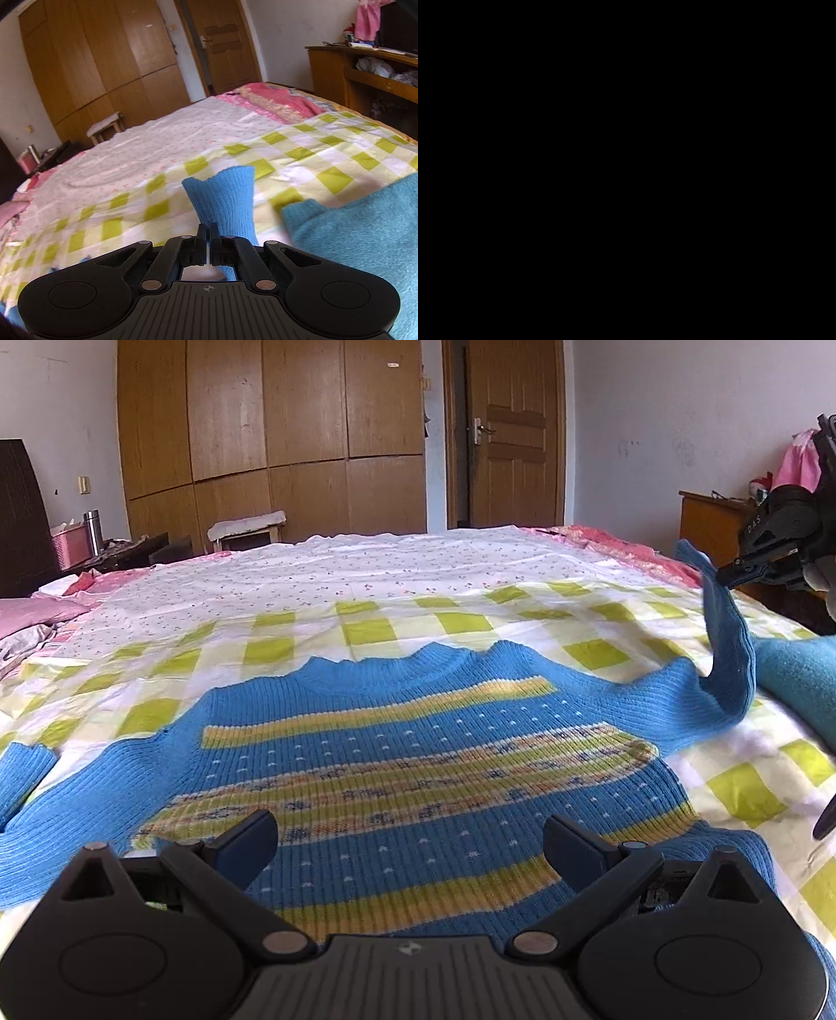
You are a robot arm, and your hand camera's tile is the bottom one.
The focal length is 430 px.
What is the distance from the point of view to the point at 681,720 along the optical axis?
0.30 m

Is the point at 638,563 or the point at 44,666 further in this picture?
the point at 638,563

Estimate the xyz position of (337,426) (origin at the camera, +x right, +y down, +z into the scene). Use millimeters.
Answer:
(-406, -1342, 1936)

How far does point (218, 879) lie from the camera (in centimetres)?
7.3

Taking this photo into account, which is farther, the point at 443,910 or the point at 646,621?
the point at 646,621

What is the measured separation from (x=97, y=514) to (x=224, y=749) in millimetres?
1533

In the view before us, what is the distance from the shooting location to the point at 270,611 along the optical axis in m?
0.60

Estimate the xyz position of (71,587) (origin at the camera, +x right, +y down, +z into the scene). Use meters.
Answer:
(-1.051, -0.315, 0.967)

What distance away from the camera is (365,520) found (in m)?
2.21

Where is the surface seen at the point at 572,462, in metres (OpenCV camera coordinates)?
(1.164, -1.663, 2.796)

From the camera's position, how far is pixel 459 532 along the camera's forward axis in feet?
3.92

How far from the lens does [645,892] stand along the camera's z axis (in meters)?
0.08

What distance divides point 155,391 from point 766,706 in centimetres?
268.7

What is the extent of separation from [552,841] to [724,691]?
0.967 ft

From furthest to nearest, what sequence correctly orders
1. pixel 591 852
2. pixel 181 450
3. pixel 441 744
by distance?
pixel 181 450
pixel 441 744
pixel 591 852

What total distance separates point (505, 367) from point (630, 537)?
4.686 ft

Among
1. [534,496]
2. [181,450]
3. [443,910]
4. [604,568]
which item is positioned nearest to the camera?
[443,910]

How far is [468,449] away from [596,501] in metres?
0.96

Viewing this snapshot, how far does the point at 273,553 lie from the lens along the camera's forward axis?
109.1 centimetres

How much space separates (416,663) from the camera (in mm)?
380

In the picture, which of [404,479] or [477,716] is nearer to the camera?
[477,716]

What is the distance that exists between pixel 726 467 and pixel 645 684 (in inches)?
81.44

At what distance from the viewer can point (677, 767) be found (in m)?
0.27
